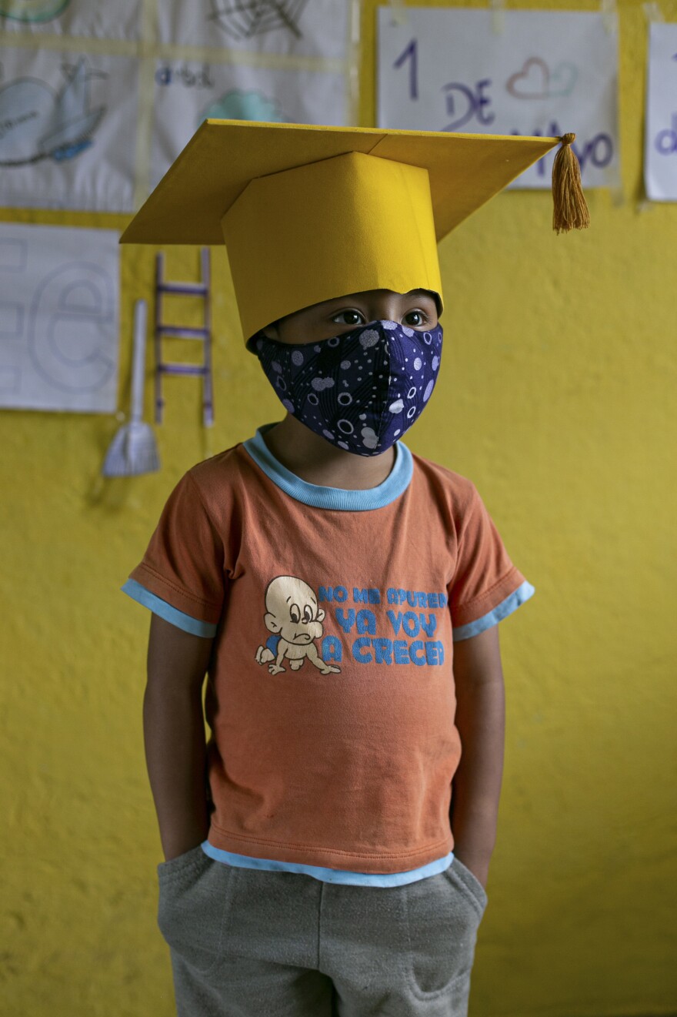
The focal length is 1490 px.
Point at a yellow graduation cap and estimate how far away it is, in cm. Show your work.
Pixel: (332, 205)
Edges: (125, 230), (576, 181)
Size in pixels = √((576 - 125)² + (230 - 181)²) = 454 px
Physical size ≈ 39.5 cm
Depth = focal length × physical size / size in pixels = 1490 × 39.5 / 454 = 129.6 cm
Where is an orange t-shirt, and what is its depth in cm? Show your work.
Pixel: (329, 649)
Edges: (259, 433), (351, 868)
Size in pixels = √((351 - 259)² + (868 - 433)²) = 445 px
Physical size ≈ 39.5 cm
Depth = focal length × physical size / size in pixels = 1490 × 39.5 / 445 = 132.3 cm
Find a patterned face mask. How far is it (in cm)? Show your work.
Pixel: (356, 383)
Edges: (272, 386), (435, 379)
Size in pixels = √((435 - 272)² + (386 - 379)²) = 163 px
Physical size ≈ 14.2 cm
Depth = focal length × physical size / size in pixels = 1490 × 14.2 / 163 = 129.8 cm
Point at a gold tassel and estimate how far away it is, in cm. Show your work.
Pixel: (567, 190)
Edges: (564, 135), (567, 232)
Size in pixels = √((567 - 564)² + (232 - 135)²) = 97 px
Physical size ≈ 8.8 cm
Depth = focal length × physical size / size in pixels = 1490 × 8.8 / 97 = 135.2 cm
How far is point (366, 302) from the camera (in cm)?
128.8
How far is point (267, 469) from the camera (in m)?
1.35
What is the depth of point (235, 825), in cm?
132.0
